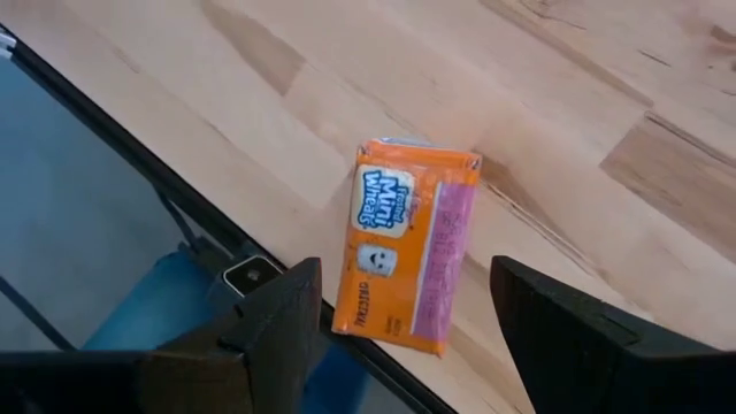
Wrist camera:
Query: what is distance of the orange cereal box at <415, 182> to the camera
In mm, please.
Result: Roughly 121 millimetres from the viewpoint.
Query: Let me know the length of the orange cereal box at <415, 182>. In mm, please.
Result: Around 69 millimetres long.
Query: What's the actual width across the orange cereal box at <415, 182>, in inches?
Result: That'd be about 1.6 inches.
